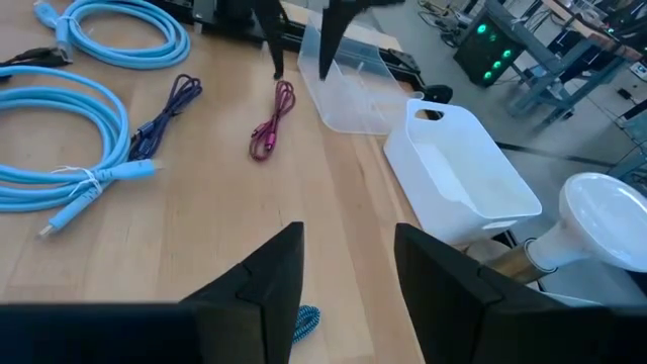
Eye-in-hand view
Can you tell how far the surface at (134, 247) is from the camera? Roughly 0.276 metres.
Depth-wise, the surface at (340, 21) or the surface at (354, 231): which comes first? The surface at (340, 21).
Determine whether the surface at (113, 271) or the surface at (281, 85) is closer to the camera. The surface at (113, 271).
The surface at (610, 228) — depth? Roughly 0.271 metres.
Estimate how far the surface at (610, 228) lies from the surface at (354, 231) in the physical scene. Roughly 0.231 metres.
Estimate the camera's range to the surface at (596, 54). Roughly 2.694 metres.
